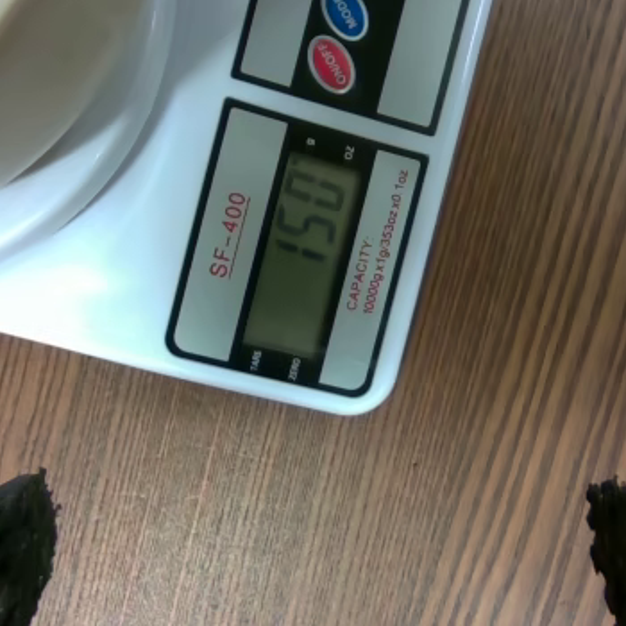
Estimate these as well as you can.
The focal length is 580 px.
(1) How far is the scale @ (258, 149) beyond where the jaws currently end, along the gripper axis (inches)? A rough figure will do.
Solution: around 3 in
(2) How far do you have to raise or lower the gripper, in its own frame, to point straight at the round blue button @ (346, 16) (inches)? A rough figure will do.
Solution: 3 in up
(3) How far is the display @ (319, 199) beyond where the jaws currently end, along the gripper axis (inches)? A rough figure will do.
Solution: around 3 in
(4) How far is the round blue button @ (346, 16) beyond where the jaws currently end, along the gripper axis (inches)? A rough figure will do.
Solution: around 4 in
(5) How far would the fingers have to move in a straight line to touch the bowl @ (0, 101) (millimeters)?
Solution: around 79 mm
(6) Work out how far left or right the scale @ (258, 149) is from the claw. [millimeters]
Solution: 20 mm to the left
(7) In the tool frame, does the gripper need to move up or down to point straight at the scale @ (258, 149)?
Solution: up
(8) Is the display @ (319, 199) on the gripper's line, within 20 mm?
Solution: no
